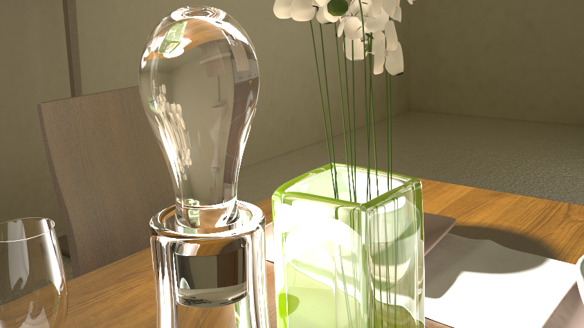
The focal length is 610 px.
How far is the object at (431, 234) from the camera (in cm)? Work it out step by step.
Opposite edges: (266, 254), (451, 228)
Real size ~ 32.2 cm
Size in pixels = sqrt((451 - 266)**2 + (254 - 228)**2) = 187 px
Distance from the camera = focal length * real size / size in pixels = 610 * 32.2 / 187 = 105.0 cm
